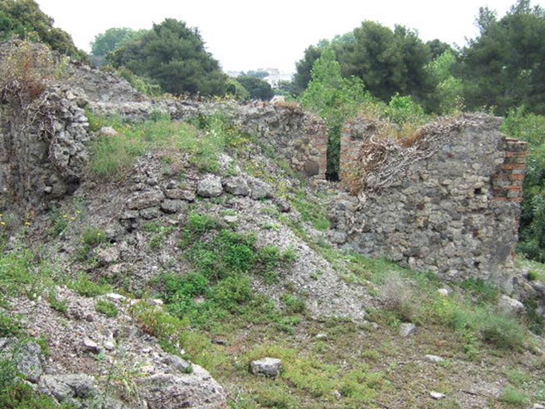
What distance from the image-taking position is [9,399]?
10.5 feet

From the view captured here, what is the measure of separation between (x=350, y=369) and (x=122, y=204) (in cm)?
368

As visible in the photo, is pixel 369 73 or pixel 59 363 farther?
pixel 369 73

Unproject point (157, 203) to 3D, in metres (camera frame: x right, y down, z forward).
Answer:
(-1.48, -0.01, 8.20)

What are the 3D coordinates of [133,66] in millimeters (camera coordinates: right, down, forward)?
(-8425, -8403, 39073)

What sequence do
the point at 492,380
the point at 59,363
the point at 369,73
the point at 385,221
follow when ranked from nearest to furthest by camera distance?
the point at 59,363 < the point at 492,380 < the point at 385,221 < the point at 369,73

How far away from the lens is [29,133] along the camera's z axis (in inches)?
366

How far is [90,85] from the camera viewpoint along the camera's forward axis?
1685 centimetres

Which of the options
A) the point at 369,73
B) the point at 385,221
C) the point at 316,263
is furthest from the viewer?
the point at 369,73

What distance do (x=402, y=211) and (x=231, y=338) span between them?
4.03m

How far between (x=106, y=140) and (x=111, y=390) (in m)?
5.82

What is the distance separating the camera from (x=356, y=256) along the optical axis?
9.35m

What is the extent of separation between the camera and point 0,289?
4566mm

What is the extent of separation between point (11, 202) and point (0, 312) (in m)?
6.87

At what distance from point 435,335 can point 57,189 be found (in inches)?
217

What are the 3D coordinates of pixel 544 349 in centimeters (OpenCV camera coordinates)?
(319, 171, 756)

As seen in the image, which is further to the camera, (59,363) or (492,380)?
(492,380)

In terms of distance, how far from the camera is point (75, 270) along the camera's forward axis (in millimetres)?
7380

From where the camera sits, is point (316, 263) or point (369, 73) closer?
point (316, 263)

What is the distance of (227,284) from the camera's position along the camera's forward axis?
7323 mm

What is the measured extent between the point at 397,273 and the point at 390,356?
2.18 m

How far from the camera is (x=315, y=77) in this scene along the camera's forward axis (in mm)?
37200

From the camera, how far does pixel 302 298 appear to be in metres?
7.41
